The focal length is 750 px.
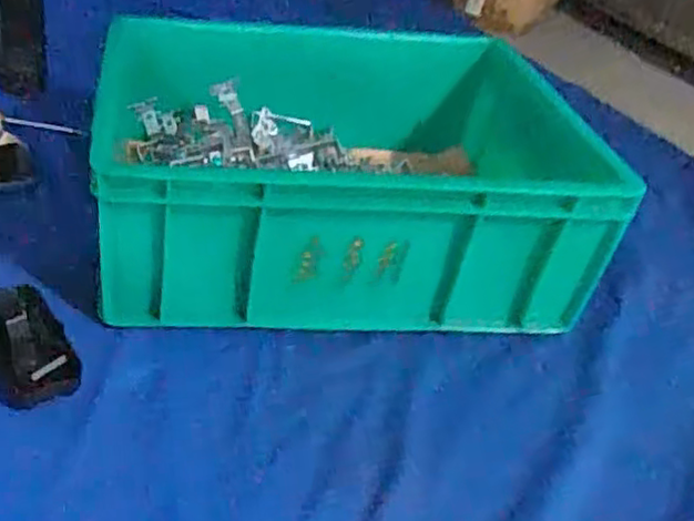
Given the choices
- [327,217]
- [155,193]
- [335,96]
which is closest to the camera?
[155,193]

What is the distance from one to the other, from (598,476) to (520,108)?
38.6 centimetres

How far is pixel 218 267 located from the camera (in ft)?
1.843

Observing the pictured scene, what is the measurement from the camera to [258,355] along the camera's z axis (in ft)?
1.943

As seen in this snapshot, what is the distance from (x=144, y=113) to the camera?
0.682 metres

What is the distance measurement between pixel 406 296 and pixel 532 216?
11.3 cm

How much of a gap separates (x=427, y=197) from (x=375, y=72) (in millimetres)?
288

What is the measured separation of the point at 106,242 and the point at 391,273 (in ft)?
0.729

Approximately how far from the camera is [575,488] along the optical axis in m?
0.564

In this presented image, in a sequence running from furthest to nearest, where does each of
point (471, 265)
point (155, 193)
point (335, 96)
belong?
point (335, 96)
point (471, 265)
point (155, 193)

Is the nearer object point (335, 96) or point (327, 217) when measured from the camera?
point (327, 217)

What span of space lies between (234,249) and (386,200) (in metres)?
0.116

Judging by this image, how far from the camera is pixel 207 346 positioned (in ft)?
1.935

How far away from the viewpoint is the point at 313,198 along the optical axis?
1.754ft

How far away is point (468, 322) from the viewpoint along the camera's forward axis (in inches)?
25.21

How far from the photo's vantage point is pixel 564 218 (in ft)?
1.933

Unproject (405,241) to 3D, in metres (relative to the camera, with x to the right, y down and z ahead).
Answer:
(0.042, -0.015, 0.586)

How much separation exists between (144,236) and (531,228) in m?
0.289

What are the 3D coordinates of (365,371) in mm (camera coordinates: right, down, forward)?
(13, 86, 596)

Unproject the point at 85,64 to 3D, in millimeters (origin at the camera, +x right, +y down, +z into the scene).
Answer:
(-317, -239, 874)

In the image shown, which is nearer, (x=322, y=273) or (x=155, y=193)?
(x=155, y=193)

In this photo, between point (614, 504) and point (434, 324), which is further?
point (434, 324)

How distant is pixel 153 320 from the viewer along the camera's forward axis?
1.891ft
